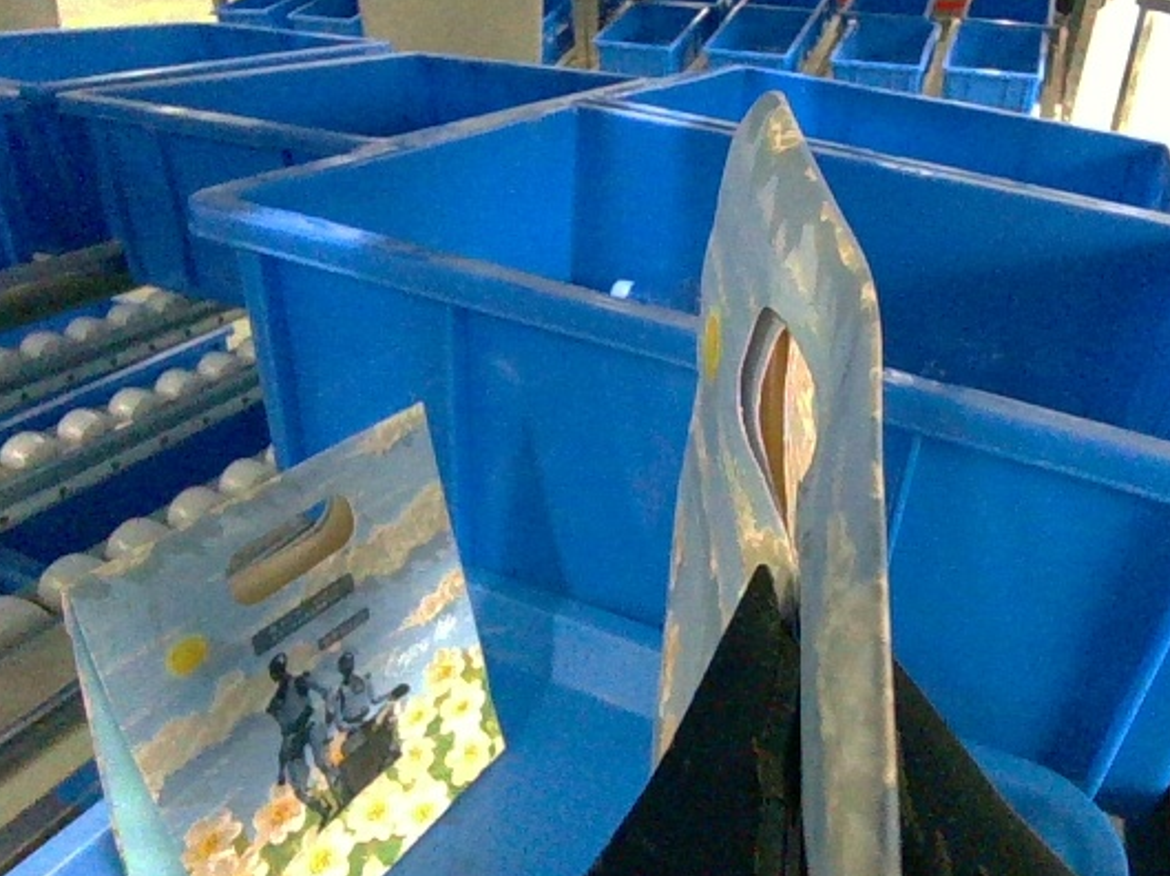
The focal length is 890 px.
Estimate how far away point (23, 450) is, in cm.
54.0
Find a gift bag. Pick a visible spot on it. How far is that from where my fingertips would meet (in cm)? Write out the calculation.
Where the fingertips would meet: pixel (789, 585), depth ≈ 10.1 cm
Gift bag: pixel (284, 680), depth ≈ 27.5 cm
Ahead = object depth - fingertip depth = 27.5 - 10.1 = 17.4 cm
Right of the fingertips ≈ -14.3 cm
Down from the fingertips ≈ 7.0 cm
Distance = √(ahead² + right² + down²) = √(17.4² + (-14.3)² + 7.0²) = 23.6 cm
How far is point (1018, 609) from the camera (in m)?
0.319
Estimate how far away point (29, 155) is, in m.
0.727
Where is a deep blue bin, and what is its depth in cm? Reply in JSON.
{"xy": [1124, 456], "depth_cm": 28.2}
